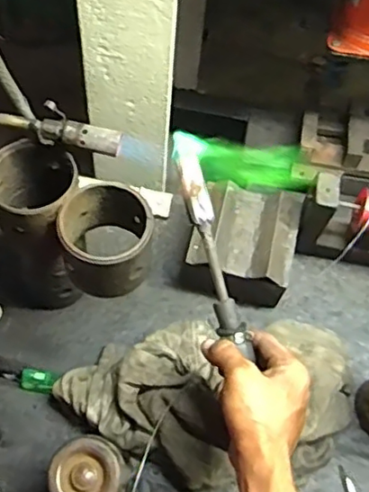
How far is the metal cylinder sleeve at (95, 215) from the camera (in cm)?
58.3
